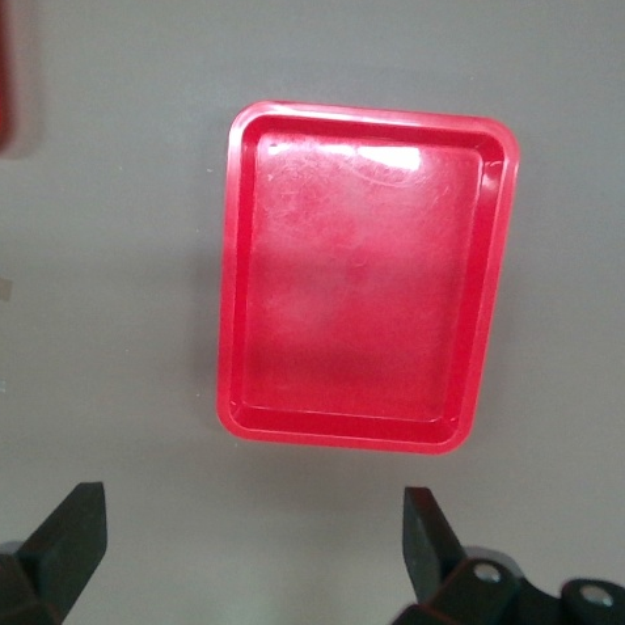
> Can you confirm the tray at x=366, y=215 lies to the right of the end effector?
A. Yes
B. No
A. Yes
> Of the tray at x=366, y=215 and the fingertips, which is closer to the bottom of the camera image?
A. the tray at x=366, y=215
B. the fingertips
B. the fingertips
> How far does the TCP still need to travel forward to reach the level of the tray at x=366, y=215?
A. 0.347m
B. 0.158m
A. 0.347m
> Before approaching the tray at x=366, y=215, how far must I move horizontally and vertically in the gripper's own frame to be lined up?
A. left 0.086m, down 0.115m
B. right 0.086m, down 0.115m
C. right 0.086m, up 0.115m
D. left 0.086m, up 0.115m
C. right 0.086m, up 0.115m
